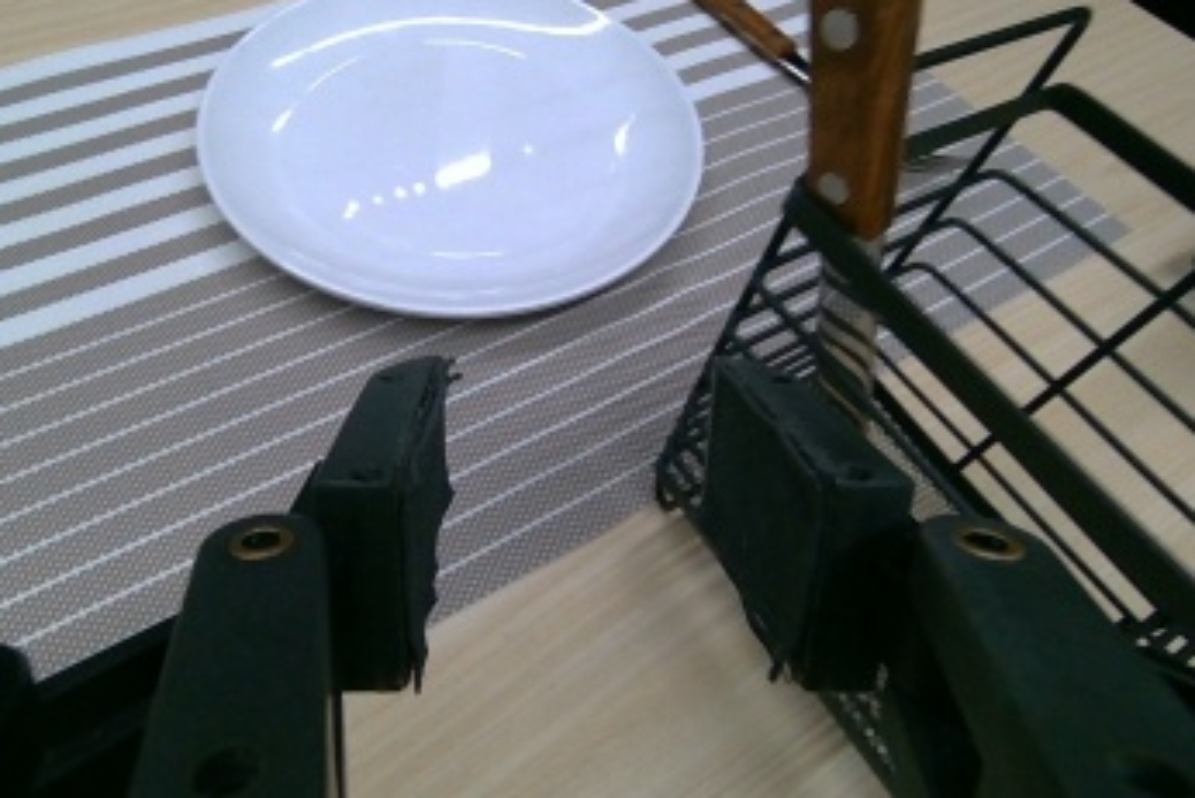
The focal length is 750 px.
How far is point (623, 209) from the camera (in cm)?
29.5
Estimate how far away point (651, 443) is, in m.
0.251
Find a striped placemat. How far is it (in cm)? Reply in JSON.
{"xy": [143, 371], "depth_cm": 25.0}
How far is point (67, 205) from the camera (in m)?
0.285
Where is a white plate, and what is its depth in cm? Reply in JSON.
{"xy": [450, 129], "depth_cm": 31.7}
